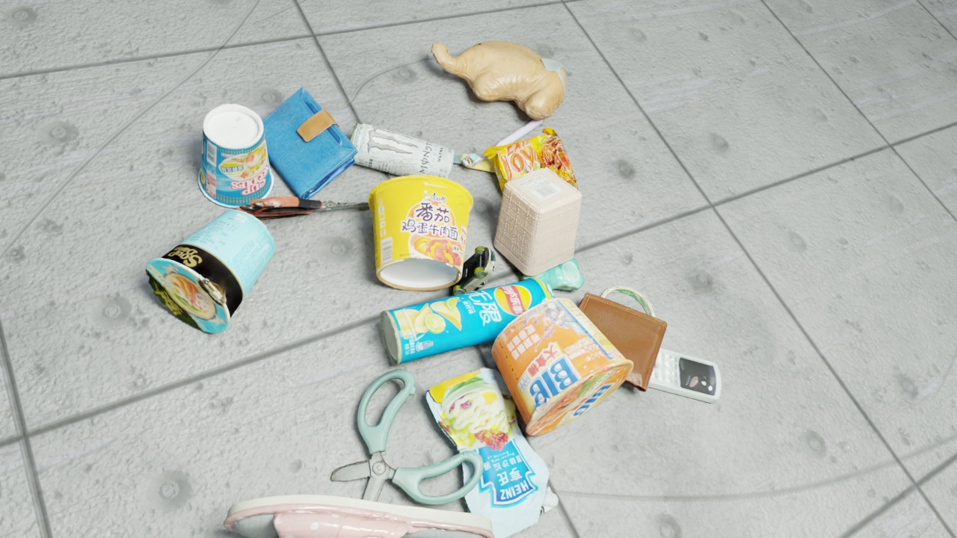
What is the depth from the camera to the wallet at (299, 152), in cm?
94.4
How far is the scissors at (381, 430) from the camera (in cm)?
78.0
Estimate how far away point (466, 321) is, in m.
0.832
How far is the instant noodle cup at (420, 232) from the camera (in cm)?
88.1
